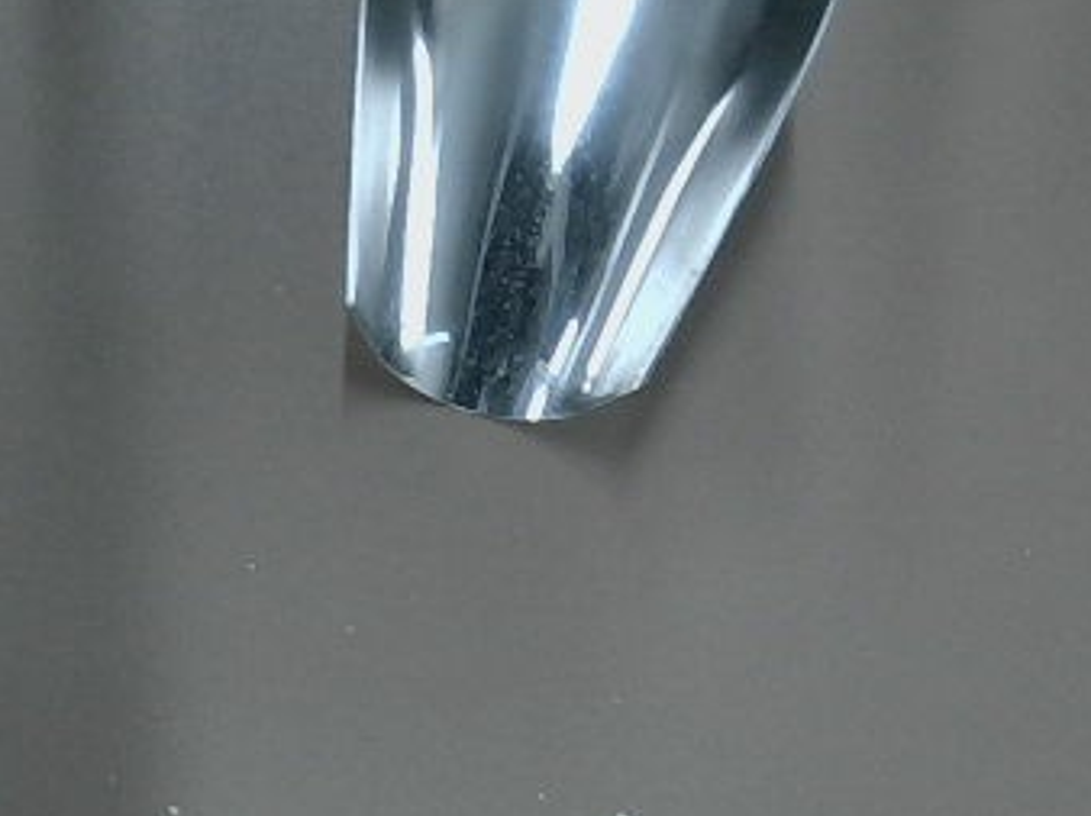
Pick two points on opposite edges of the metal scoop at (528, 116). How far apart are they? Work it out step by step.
Real size ≈ 8.9 cm
Opposite edges: (358, 109), (780, 127)
Size in the image = √((780 - 358)² + (127 - 109)²) = 422 px
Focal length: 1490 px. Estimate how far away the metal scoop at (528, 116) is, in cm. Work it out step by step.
Distance = focal length × real size / size in the image = 1490 × 8.9 / 422 = 31.4 cm
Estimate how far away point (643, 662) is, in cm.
34.6
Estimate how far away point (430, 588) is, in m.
0.344
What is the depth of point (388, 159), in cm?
32.2
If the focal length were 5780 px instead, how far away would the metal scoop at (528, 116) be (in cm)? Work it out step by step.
Distance = focal length × real size / size in the image = 5780 × 8.9 / 422 = 121.9 cm
